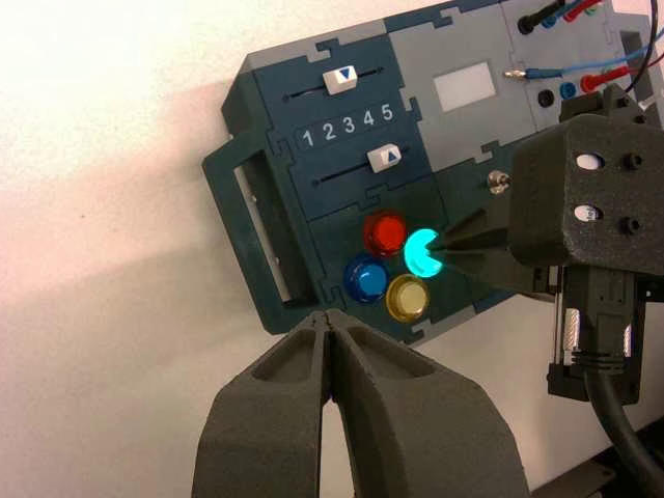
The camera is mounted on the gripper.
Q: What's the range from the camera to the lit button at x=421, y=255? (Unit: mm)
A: About 313 mm.
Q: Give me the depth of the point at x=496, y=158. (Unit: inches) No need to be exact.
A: The camera is 13 in from the point at x=496, y=158.
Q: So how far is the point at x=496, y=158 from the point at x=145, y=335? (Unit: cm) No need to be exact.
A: It's about 29 cm.
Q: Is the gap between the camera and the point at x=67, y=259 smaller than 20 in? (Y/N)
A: Y
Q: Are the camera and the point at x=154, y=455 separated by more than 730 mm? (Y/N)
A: N
